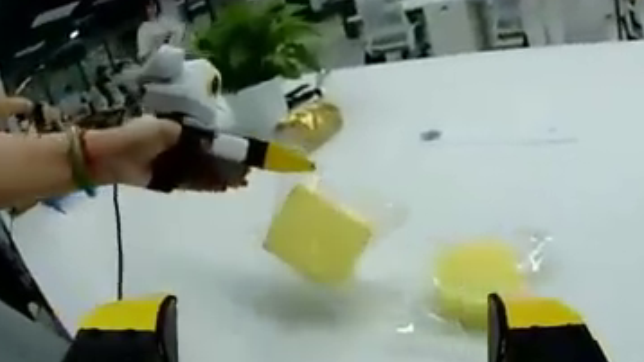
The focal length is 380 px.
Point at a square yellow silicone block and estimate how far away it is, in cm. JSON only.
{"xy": [319, 236], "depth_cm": 35.6}
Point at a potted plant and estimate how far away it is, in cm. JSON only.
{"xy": [259, 44], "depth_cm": 85.5}
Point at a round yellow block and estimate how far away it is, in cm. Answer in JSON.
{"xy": [470, 269], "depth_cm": 30.1}
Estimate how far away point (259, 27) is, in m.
0.850
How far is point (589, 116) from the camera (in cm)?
54.5
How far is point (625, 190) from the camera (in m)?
0.357
